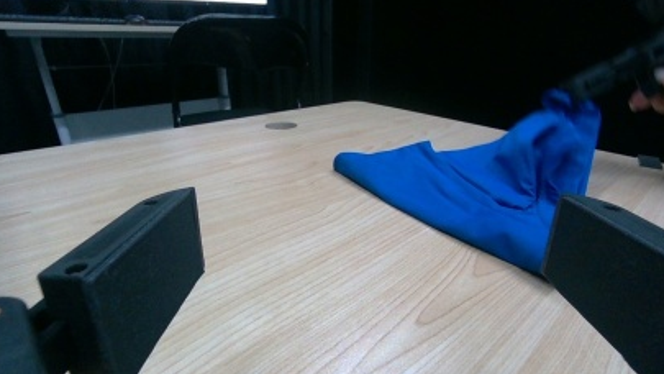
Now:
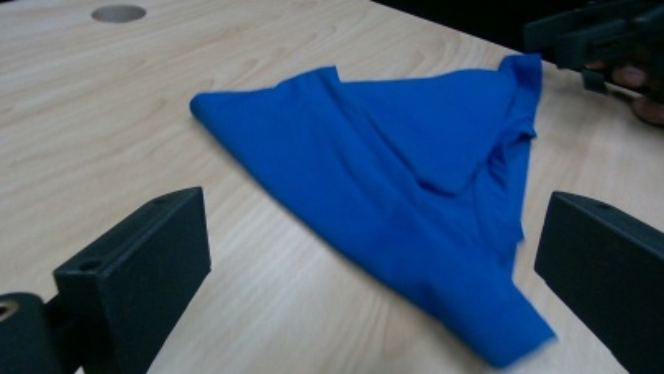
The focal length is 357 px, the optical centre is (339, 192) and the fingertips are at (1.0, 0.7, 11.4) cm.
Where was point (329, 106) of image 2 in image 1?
[426, 161]
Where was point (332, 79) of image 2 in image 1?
[427, 148]
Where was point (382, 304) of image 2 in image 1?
[472, 254]
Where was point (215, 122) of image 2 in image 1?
[352, 166]
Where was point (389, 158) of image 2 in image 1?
[471, 188]
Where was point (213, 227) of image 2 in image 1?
[354, 215]
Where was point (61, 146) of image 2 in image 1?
[258, 178]
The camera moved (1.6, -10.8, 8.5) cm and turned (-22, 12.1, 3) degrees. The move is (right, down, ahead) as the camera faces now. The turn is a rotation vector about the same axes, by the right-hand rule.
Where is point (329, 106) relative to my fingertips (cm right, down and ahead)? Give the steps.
Same point in image 1: (426, 161)
Lens distortion: small
Without the rotation = (426, 161) rotated by (22, -12.1, -3) degrees = (348, 10)
Parallax in y = 10 − 106 = -96 px
Pixels from centre = 10 − 192 = -182 px
Depth = (focal length × move down − pixels from centre × move ahead) / parallax = (357 × (-10.8) − (-182) × 8.5) / (-96) = (-3855.6 − (-1547)) / (-96) = -2308.6 / (-96) = 24.0 cm
Right of the camera = (x − centre x) × depth / focal length = (329 − 339) × 24.0 / 357 = -0.7 cm
Down from the camera = (y − centre y) × depth / focal length = (106 − 192) × 24.0 / 357 = -5.8 cm
Offset = (right, down, depth) − fingertips = (-0.7, -5.8, 24.0) − (1.0, 0.7, 11.4) = (-1.7, -6.5, 12.6) cm
Would closing now pinch that exact spot? no
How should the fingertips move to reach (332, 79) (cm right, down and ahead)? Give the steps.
Same point in image 1: (427, 148)
Lens distortion: small
Without the rotation = (427, 148) rotated by (22, -12.1, -3) degrees = (349, -6)
Parallax in y = -6 − 79 = -85 px
Pixels from centre = -6 − 192 = -198 px
Depth = (focal length × move down − pixels from centre × move ahead) / parallax = (357 × (-10.8) − (-198) × 8.5) / (-85) = (-3855.6 − (-1683)) / (-85) = -2172.6 / (-85) = 25.6 cm
Right of the camera = (x − centre x) × depth / focal length = (332 − 339) × 25.6 / 357 = -0.5 cm
Down from the camera = (y − centre y) × depth / focal length = (79 − 192) × 25.6 / 357 = -8.1 cm
Offset = (right, down, depth) − fingertips = (-0.5, -8.1, 25.6) − (1.0, 0.7, 11.4) = (-1.5, -8.8, 14.2) cm
Would closing now pinch that exact spot? no
